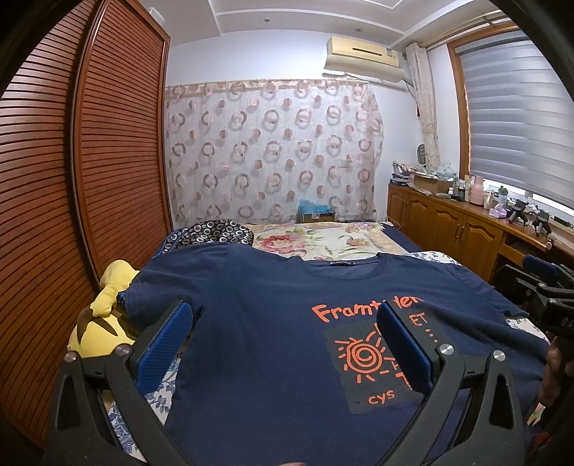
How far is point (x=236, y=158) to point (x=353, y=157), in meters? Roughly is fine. 1.2
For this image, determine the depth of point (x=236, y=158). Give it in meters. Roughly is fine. 2.0
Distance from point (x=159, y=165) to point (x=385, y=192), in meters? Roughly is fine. 2.2
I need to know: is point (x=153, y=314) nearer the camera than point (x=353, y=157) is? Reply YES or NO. YES.
